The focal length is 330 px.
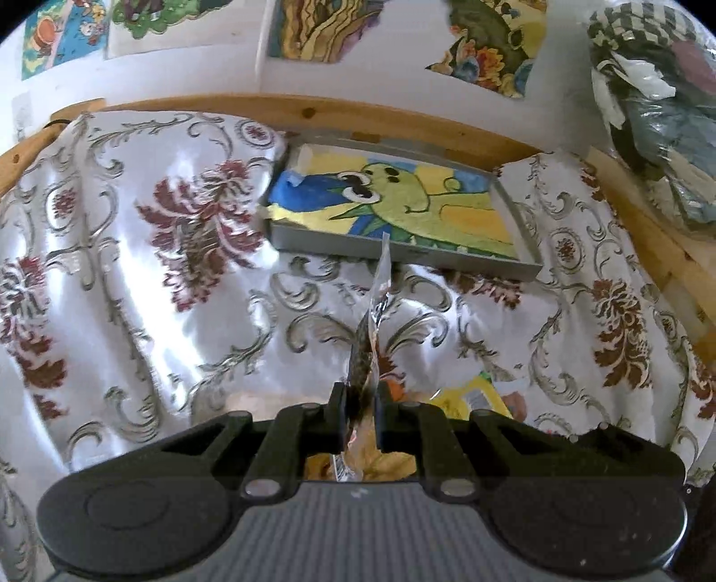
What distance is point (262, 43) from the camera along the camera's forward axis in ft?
1.339

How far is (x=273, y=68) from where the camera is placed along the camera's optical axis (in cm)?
44.8

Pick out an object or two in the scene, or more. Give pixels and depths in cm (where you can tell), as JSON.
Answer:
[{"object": "clear snack packet", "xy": [371, 323]}, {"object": "floral cloth", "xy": [134, 277], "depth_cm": 24.7}, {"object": "grey tray", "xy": [402, 250], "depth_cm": 37.2}, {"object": "wooden rail", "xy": [402, 121], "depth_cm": 50.9}]

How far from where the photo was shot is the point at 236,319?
293 mm

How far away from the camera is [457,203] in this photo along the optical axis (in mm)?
502

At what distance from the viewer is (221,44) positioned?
38.9cm

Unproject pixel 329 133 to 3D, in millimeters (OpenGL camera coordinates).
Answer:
(-53, 300, -501)

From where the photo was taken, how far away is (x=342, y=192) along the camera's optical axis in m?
0.461

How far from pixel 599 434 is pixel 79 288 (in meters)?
0.456

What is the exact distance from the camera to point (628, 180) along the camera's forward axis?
51.2 cm

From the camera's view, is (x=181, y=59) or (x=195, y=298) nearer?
(x=195, y=298)

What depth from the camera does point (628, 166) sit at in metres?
0.463

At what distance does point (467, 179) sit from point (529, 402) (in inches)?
15.66

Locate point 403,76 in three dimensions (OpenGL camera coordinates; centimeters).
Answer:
(7.8, 43.7, -50.2)

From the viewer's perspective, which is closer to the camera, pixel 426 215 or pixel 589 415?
pixel 589 415

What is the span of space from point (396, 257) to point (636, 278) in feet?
1.325

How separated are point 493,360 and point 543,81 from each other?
63.7cm

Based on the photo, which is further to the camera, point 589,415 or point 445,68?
point 445,68
